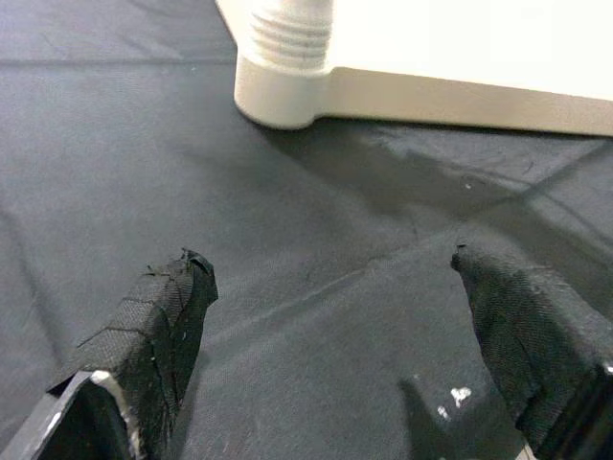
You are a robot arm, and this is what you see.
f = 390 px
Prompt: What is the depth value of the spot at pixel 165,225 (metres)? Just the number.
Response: 0.162

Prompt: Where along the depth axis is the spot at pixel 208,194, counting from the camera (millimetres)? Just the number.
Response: 182

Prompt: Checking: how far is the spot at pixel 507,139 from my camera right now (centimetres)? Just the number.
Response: 30.4

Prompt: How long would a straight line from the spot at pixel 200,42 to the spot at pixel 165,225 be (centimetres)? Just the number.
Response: 21.2

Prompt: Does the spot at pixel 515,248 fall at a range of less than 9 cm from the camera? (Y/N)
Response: N

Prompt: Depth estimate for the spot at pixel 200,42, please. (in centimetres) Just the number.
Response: 31.1

